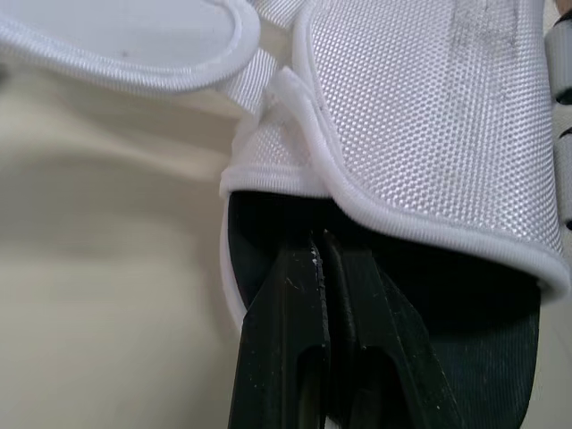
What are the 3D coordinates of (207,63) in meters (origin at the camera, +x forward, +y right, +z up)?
(0.086, -0.020, 0.037)

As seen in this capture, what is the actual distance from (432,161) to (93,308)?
0.106 m

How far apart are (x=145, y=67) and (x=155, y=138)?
74mm

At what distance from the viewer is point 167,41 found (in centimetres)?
8.7

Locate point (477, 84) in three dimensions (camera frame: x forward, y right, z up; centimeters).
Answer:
(9.1, 4.9, 3.4)

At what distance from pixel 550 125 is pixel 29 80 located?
206mm

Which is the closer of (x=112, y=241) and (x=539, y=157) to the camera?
(x=539, y=157)

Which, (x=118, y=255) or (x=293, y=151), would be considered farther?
(x=118, y=255)

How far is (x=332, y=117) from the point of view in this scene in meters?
0.088

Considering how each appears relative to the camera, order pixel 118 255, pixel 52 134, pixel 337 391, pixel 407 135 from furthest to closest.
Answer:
pixel 52 134
pixel 118 255
pixel 407 135
pixel 337 391

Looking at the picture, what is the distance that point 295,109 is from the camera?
0.090 m

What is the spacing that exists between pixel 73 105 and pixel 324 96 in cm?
12.5

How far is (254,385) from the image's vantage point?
54mm

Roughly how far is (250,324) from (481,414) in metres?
0.063

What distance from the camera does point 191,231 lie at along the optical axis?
12.6 centimetres

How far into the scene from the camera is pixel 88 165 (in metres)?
0.139

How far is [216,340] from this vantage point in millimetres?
106

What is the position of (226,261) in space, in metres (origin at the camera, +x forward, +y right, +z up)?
(0.109, -0.019, -0.014)

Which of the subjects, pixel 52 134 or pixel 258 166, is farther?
pixel 52 134

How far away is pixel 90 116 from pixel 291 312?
14.0 cm

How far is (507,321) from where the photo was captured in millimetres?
89

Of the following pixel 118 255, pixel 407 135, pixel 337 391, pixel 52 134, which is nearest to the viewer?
pixel 337 391

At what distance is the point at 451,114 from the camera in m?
0.087
